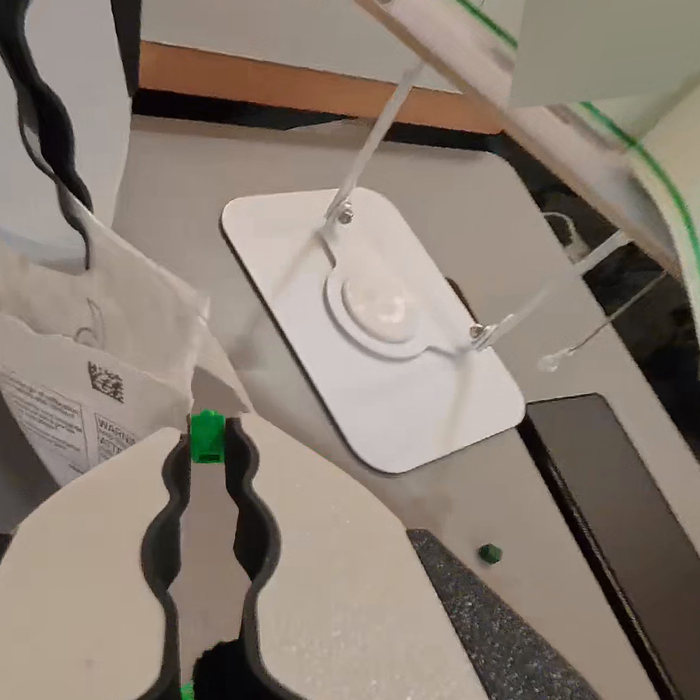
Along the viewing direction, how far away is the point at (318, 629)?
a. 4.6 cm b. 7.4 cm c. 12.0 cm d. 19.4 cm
b.

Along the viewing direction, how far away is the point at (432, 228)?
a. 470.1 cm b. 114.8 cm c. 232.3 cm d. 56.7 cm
d.

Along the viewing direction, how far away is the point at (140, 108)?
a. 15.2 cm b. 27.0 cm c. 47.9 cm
c.

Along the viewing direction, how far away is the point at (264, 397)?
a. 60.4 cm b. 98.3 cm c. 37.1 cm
c.

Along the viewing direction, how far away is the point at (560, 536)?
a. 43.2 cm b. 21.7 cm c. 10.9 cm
a.

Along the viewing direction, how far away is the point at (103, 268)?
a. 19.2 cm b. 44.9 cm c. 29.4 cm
a.

